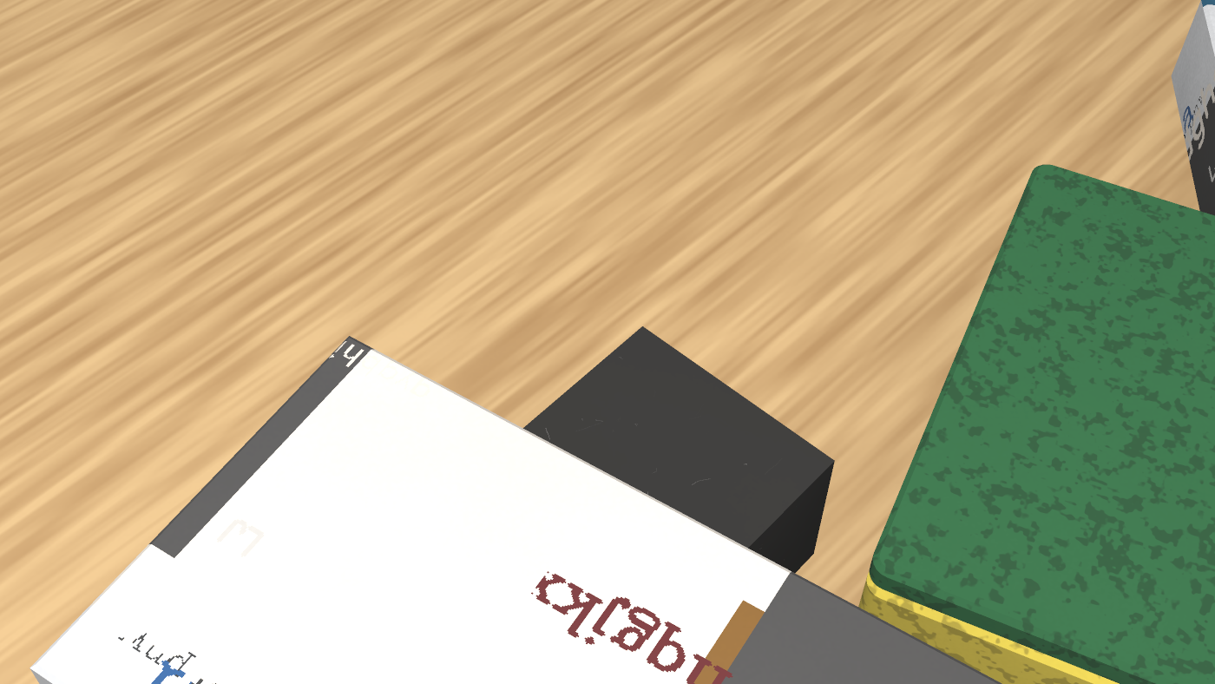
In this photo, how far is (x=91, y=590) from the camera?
0.937 feet

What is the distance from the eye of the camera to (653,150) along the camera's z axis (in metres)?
0.36

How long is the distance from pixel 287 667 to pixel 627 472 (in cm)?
8.5

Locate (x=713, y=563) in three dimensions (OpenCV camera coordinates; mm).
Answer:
(14, 30, 206)

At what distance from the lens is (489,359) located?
1.055 feet

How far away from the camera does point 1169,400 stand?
0.27 m

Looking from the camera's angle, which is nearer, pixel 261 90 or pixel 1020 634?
pixel 1020 634

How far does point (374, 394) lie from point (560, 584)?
1.67 inches

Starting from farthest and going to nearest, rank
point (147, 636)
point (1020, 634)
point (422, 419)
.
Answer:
point (1020, 634) > point (422, 419) > point (147, 636)

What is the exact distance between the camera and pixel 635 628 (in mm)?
200

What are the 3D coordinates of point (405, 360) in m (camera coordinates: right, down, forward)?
(-0.043, 0.004, 0.321)

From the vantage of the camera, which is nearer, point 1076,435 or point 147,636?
point 147,636

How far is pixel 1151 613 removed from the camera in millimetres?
243

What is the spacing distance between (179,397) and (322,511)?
0.12 meters

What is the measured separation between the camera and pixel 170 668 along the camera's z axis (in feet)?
0.64

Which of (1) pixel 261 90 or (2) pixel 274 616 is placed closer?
(2) pixel 274 616

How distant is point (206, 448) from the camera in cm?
30.6

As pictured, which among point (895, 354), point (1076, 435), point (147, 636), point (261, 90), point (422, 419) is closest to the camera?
point (147, 636)

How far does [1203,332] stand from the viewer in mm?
280

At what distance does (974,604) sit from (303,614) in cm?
10.9

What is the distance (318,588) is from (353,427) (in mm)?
27

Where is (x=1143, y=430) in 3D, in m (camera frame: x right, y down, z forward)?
(0.094, 0.015, 0.266)

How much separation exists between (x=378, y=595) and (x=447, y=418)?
30 mm
